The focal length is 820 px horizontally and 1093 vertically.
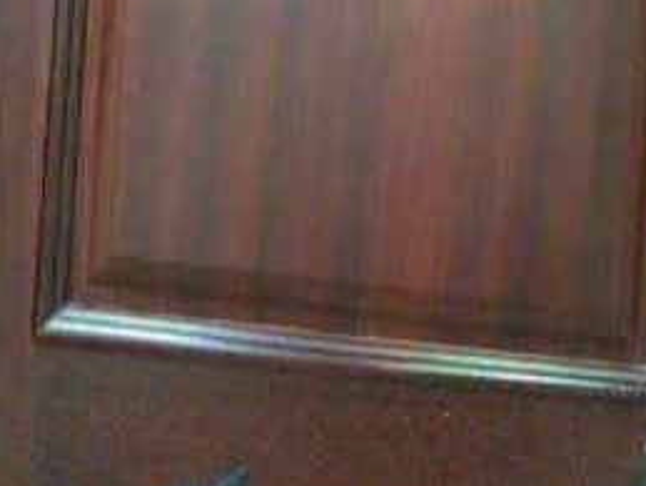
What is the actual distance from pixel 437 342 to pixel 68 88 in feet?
0.915

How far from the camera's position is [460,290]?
54.6 cm

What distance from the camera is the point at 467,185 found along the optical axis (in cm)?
54.5

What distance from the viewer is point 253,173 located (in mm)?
550

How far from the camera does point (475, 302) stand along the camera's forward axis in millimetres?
546

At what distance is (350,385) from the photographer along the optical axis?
550mm

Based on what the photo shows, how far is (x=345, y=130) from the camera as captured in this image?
0.547 meters

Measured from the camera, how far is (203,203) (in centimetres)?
55.1

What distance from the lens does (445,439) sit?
54.8 centimetres

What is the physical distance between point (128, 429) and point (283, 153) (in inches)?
6.85

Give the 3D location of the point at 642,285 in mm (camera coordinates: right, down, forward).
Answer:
(223, 22, 542)

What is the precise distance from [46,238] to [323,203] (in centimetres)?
18.5

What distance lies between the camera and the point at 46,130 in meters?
0.553

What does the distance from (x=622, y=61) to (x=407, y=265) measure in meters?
0.183

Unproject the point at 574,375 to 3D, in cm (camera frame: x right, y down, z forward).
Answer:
(17.5, 6.8, 54.4)

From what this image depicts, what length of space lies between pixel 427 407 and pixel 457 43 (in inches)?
7.41

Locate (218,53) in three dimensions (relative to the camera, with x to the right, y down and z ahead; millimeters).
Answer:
(-69, -96, 548)

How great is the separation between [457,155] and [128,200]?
223mm
